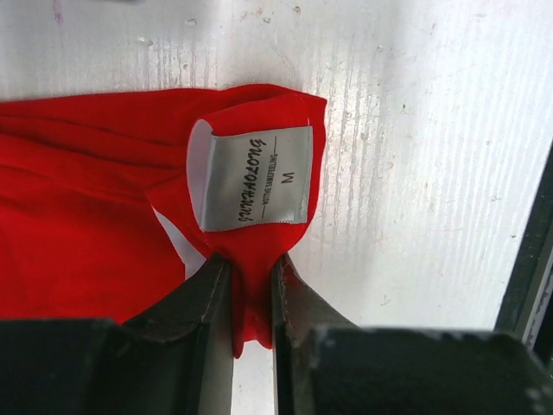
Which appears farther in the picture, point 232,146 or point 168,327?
point 232,146

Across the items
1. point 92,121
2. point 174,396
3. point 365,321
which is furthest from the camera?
point 365,321

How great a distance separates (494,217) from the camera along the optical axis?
6.50 inches

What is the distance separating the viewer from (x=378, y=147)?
150mm

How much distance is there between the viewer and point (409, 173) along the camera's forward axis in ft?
0.51

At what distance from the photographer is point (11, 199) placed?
0.447 feet

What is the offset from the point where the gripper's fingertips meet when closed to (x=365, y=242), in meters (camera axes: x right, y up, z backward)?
(0.047, 0.004, -0.014)

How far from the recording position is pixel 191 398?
6.0cm

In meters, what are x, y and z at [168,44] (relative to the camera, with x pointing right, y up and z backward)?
(-0.038, 0.058, -0.132)

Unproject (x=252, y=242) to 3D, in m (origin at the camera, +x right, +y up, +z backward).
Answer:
(-0.008, -0.011, -0.118)

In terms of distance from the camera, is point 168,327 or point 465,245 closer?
point 168,327

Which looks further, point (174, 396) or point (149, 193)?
point (149, 193)

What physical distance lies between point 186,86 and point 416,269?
125 millimetres

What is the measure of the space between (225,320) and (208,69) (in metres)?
0.09

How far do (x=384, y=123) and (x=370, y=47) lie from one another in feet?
0.09

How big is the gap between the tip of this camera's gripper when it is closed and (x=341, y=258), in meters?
0.04

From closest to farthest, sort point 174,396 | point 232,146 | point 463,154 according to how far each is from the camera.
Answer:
point 174,396 → point 232,146 → point 463,154

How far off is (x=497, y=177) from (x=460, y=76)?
46mm

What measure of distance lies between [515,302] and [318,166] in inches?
5.29

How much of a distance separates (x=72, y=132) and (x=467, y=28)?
0.490 ft

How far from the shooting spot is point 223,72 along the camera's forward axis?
13.6 cm

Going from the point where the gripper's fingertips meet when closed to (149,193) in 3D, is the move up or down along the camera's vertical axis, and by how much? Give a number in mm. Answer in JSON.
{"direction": "up", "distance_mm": 24}

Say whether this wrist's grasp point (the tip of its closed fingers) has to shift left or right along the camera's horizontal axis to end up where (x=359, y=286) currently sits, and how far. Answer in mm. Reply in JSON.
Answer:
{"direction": "right", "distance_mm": 46}

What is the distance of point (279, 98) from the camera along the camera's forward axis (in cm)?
11.2

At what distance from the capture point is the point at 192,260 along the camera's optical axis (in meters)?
0.15

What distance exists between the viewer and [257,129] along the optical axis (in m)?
0.10

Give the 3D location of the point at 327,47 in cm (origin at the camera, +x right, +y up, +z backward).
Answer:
(1.9, 5.8, -13.7)
